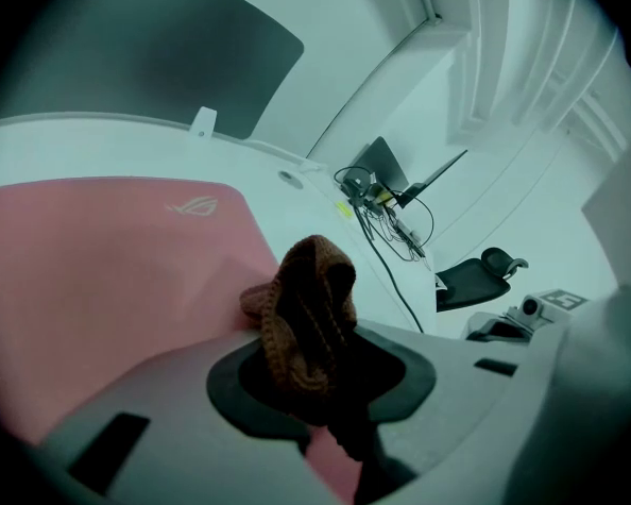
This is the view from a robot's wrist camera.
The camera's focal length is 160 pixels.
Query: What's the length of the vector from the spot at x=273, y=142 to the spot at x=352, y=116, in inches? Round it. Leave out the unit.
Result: 15
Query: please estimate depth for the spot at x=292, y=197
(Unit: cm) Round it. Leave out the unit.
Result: 30
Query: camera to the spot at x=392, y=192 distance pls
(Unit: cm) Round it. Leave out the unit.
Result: 88
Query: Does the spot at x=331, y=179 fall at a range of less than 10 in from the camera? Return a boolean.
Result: false
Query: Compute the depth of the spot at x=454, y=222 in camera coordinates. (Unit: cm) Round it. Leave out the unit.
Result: 117
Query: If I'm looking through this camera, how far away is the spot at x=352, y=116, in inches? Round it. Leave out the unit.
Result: 23
